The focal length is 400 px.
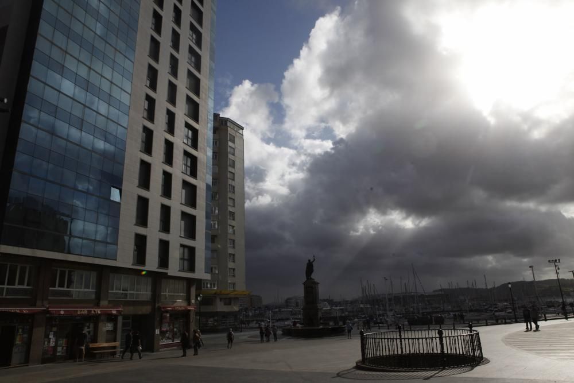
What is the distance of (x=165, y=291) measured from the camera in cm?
3550

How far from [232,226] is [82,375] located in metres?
59.4

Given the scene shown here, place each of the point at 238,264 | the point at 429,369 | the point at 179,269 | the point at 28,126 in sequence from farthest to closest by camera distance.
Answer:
the point at 238,264 → the point at 179,269 → the point at 28,126 → the point at 429,369

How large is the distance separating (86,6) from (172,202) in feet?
56.5

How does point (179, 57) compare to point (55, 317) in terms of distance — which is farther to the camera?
point (179, 57)

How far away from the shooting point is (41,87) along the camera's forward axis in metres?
25.2

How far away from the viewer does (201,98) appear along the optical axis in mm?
44250

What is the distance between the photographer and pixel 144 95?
3562 centimetres

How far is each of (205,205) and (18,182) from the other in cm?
2051

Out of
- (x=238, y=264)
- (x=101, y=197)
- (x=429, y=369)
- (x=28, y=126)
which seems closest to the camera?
(x=429, y=369)

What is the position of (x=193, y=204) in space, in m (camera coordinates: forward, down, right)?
(40.66, 1.29, -9.58)

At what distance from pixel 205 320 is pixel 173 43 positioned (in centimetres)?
4773

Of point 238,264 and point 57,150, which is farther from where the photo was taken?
point 238,264

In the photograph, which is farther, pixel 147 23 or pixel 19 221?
pixel 147 23

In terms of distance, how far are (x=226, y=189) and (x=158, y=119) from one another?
4125 centimetres

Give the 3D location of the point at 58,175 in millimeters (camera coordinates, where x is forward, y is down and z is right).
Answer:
(25547, -1031, -14643)

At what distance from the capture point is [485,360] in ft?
49.3

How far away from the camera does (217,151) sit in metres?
79.2

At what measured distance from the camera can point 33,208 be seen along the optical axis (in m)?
23.5

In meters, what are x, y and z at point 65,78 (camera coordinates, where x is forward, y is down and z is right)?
(27.11, -7.66, -15.07)

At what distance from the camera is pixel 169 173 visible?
37469 mm

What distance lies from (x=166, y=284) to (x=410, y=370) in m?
26.7

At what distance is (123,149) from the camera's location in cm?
3203
